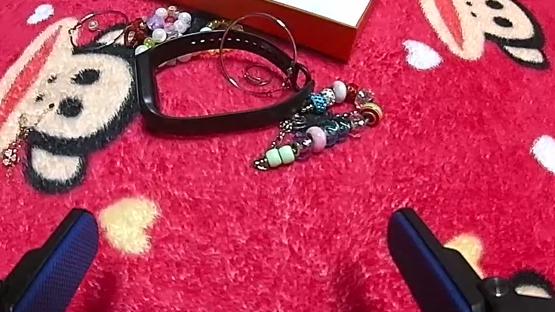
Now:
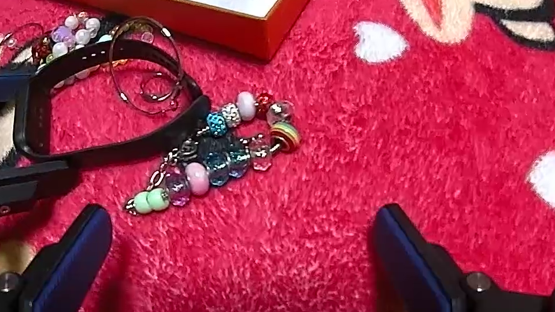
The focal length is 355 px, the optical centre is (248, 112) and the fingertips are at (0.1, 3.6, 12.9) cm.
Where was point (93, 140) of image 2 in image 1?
[209, 111]
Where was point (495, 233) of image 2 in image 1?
[515, 183]
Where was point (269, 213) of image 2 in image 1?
[368, 166]
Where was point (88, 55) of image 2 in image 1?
[197, 41]
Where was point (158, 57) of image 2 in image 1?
[264, 48]
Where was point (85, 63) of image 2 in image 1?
[191, 48]
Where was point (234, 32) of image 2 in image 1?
[327, 36]
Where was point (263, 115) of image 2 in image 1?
[351, 99]
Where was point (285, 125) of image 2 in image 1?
[373, 104]
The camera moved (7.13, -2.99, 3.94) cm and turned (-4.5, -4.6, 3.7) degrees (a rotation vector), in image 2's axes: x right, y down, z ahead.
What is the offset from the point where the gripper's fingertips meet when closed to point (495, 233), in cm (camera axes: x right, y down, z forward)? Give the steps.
Match in image 1: (515, 183)
Lens distortion: too large to triangulate
Depth ~ 11.3 cm
Right of the camera ~ 10.1 cm
Down from the camera ~ 5.0 cm
From the fingertips = (right, down, depth) - fingertips = (10.1, 5.0, 11.3) - (0.1, 3.6, 12.9) = (10.0, 1.4, -1.6) cm
Between the fingers? no
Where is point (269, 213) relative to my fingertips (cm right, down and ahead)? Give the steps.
Match in image 1: (368, 166)
Lens distortion: small
Without the rotation = (368, 166) rotated by (4.5, 4.6, -3.7) degrees = (402, 130)
Disparity in x = 402 - 269 = 133 px
Pixels from centre = 402 - 248 = 154 px
Depth = (focal length * move right - pixels from centre * move ahead) / disparity = (355 * 7.13 - 154 * 3.94) / 133 = (2531.15 - 606.76) / 133 = 1924.39 / 133 = 14.5 cm
Right of the camera = (x - centre x) * depth / focal length = (269 - 248) * 14.5 / 355 = 0.9 cm
Down from the camera = (y - centre y) * depth / focal length = (213 - 112) * 14.5 / 355 = 4.1 cm
From the fingertips = (right, down, depth) - fingertips = (0.9, 4.1, 14.5) - (0.1, 3.6, 12.9) = (0.8, 0.5, 1.6) cm
Between the fingers? maybe
